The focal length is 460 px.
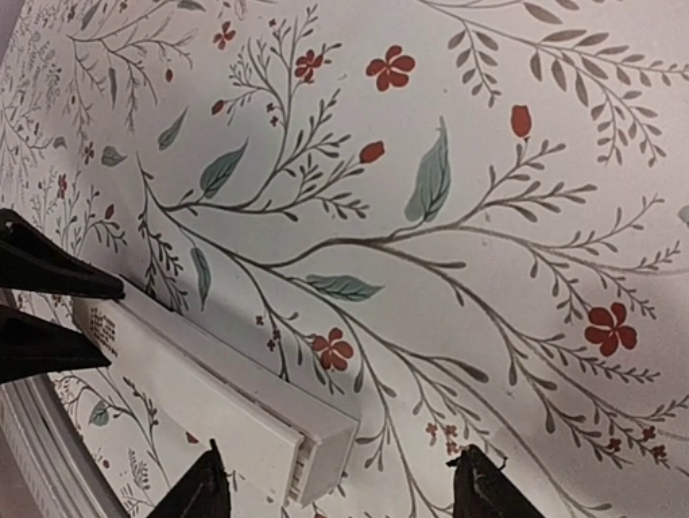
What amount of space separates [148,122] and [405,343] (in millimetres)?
174

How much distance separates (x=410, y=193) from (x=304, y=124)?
51mm

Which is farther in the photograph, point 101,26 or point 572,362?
point 101,26

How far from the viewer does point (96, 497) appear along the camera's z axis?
0.256 metres

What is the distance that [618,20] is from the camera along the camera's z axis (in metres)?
0.103

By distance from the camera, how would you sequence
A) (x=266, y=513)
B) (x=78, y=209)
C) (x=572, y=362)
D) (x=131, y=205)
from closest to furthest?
1. (x=572, y=362)
2. (x=266, y=513)
3. (x=131, y=205)
4. (x=78, y=209)

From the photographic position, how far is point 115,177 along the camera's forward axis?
0.772 feet

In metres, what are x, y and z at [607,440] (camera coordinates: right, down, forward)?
(0.071, 0.050, 0.104)

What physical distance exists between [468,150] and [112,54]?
0.243 meters

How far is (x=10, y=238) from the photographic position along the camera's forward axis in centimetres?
17.7

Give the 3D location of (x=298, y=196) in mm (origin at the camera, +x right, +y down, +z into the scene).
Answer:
(-16, -22, 163)

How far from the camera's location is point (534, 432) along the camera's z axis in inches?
4.56

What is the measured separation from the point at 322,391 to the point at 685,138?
0.449ft

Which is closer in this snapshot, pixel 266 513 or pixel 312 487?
pixel 312 487

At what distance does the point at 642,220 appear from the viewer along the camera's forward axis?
0.102 metres

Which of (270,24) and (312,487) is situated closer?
(312,487)

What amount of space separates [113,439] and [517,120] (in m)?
0.262

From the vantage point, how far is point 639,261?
10.2 centimetres

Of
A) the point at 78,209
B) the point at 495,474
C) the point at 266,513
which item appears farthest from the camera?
the point at 78,209

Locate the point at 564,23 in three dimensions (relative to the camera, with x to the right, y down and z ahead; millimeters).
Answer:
(65, -68, 112)

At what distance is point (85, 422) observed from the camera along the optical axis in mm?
256

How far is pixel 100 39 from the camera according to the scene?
263 millimetres

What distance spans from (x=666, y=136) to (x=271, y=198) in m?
0.133
